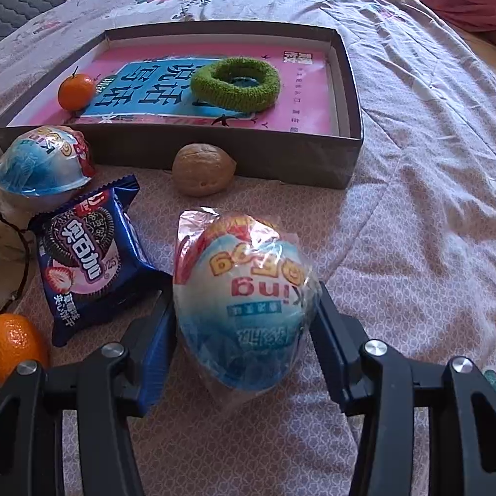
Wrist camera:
In a camera coordinate system whose z axis points into the scene, would the wrapped toy egg seen at (245, 303) sit at a lower z than the walnut seen at (203, 170)? Answer: Yes
If the camera focused exactly on the walnut seen at (203, 170), would the wrapped toy egg seen at (245, 303) be blurred because it lies behind the focus or in front of the focus? Answer: In front of the focus
